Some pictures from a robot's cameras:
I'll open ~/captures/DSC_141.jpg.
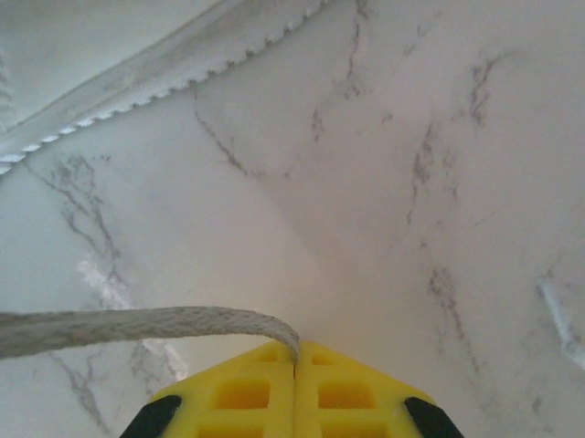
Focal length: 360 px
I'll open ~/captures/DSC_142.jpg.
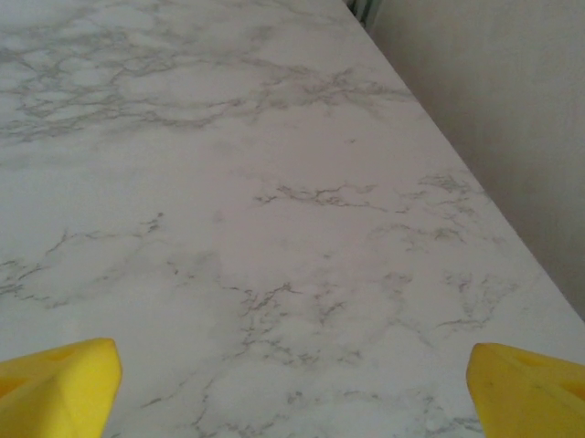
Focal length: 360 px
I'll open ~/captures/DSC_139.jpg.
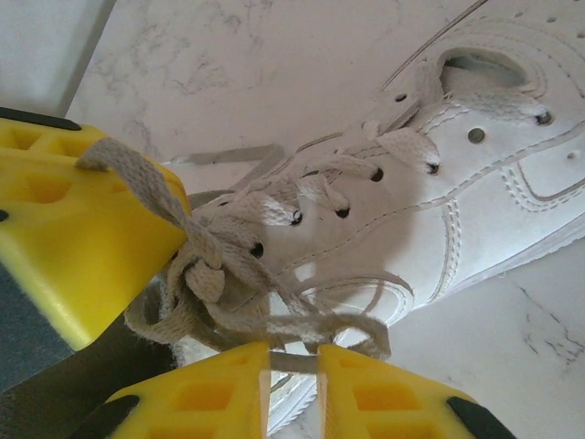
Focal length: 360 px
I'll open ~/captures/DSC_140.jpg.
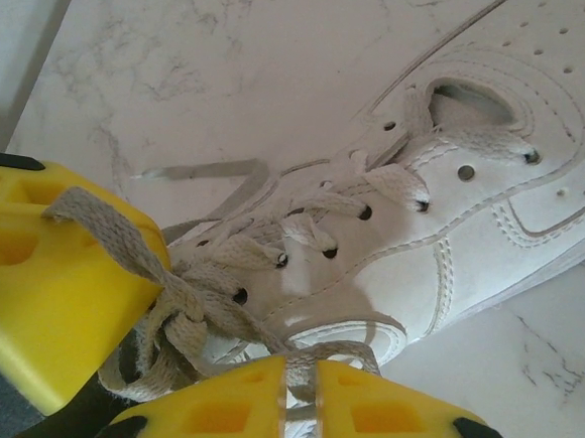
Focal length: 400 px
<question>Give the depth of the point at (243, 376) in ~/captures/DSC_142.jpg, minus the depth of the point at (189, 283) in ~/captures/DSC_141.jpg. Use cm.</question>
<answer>9.3</answer>
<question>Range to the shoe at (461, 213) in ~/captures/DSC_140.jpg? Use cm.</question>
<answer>9.7</answer>
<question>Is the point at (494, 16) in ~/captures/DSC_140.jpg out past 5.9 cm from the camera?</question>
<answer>Yes.</answer>
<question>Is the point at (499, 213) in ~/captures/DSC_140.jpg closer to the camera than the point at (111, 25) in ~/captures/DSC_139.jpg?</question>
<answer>Yes.</answer>
